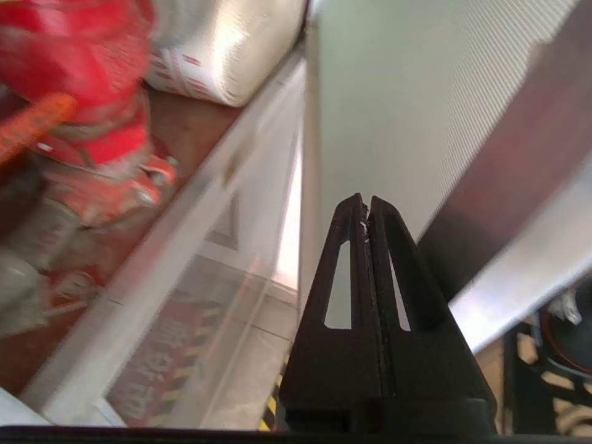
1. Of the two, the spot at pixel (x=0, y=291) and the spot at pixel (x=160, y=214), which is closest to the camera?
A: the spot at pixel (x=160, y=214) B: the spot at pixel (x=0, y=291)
B
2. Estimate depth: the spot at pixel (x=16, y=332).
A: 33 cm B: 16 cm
A
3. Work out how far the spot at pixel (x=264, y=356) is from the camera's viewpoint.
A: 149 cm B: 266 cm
A
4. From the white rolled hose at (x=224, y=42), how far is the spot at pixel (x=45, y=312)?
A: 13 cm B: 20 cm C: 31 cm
C
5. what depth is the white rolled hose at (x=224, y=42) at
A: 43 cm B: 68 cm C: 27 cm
A
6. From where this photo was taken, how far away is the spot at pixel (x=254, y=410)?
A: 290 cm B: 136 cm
B
